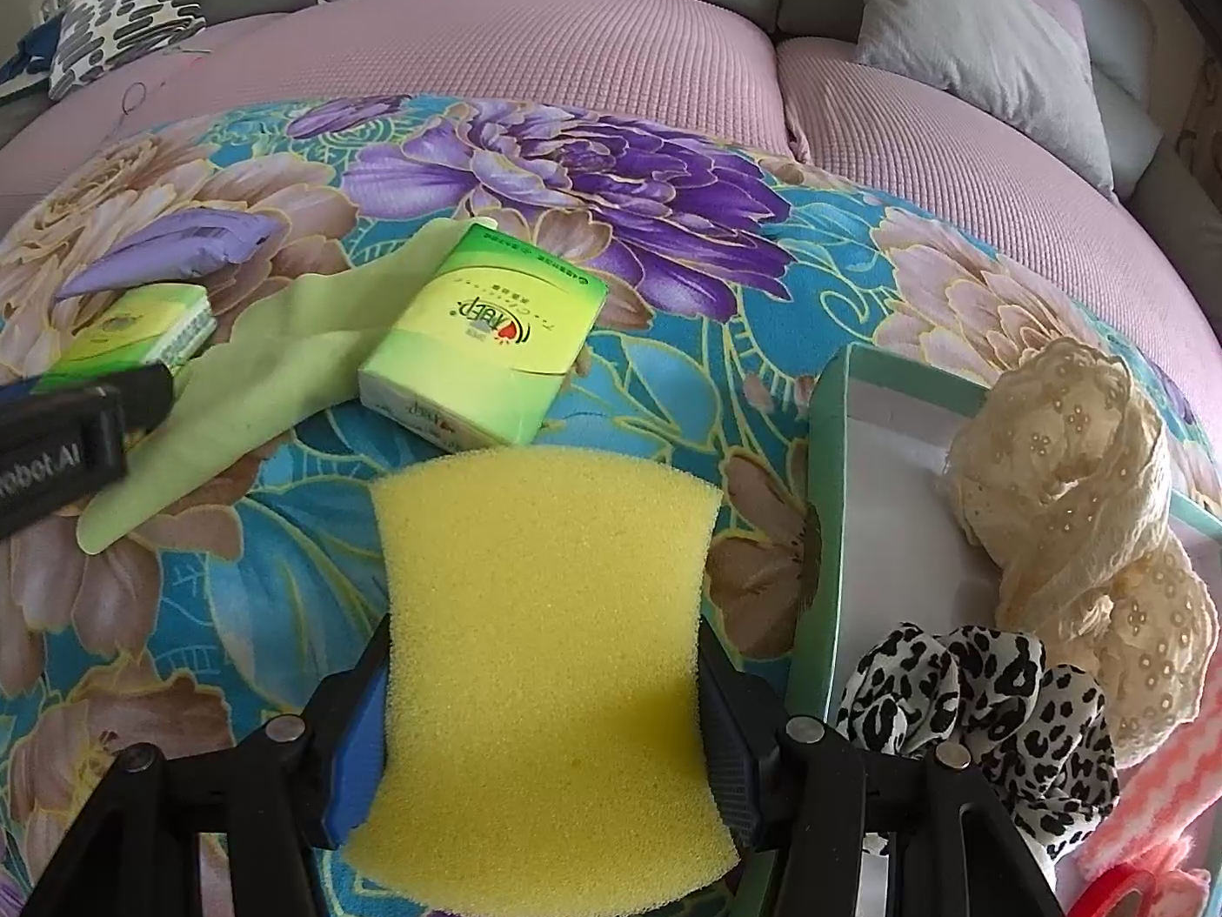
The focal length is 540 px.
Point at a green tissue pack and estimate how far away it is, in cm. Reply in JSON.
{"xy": [473, 367], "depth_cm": 12.8}
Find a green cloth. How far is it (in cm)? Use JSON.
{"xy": [294, 351], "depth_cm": 13.7}
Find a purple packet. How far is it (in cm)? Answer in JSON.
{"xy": [183, 245], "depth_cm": 15.0}
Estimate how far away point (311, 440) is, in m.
0.147
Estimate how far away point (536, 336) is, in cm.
13.6
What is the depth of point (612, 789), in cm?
8.4
